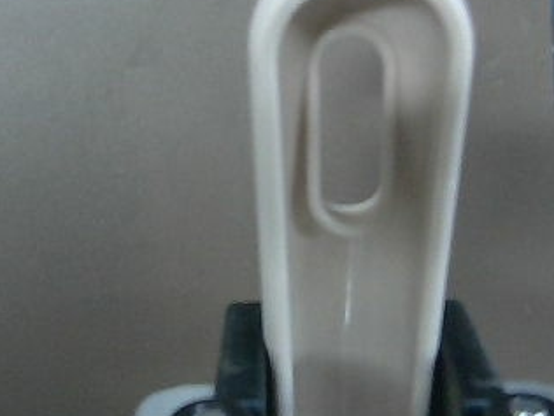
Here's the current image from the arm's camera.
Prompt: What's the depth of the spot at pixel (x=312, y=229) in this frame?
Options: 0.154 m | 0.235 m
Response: 0.154 m

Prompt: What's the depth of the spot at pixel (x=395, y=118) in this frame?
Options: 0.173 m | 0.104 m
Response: 0.173 m

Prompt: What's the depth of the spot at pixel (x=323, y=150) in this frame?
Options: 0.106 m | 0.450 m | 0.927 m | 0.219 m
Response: 0.219 m

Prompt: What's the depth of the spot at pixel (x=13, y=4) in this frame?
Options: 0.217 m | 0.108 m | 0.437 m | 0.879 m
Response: 0.217 m

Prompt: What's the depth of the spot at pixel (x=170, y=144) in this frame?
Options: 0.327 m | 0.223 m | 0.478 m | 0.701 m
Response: 0.223 m

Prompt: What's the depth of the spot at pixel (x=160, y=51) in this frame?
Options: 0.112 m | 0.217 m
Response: 0.217 m

